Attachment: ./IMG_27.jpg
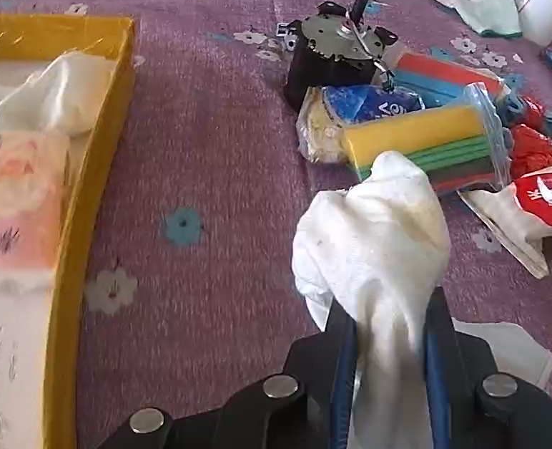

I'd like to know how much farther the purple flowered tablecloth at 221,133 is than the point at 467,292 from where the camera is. 1.8 in.
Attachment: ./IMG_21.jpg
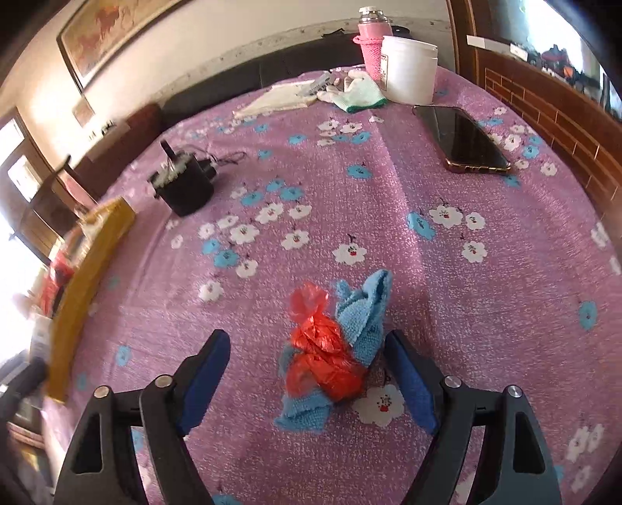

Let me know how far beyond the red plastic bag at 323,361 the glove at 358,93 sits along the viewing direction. 7.0 in.
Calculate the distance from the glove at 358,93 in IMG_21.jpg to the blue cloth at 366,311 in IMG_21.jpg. 12.8 in.
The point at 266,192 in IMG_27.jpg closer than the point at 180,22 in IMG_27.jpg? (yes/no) Yes.
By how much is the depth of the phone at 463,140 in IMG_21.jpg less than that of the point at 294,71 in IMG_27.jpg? 3.4 in.
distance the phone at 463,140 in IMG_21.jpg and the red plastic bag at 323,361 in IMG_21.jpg 10.1 in.
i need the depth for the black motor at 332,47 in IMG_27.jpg 10.0 in.
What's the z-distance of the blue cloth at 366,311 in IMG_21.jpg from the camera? 3.9 in.
